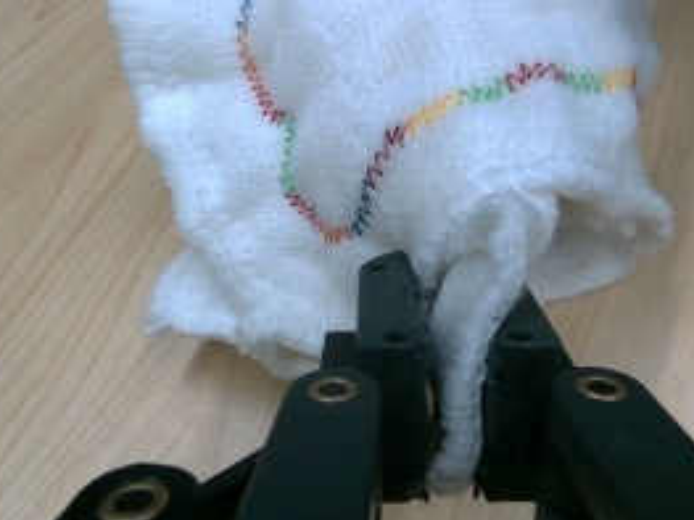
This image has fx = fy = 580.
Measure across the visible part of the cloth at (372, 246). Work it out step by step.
Real size ≈ 9.9 cm
Edge pixels: (188, 246), (653, 246)
Size in the image = 653 - 188 = 465 px
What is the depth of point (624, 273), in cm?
15.4
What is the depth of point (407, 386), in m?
0.081
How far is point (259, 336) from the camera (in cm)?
12.1
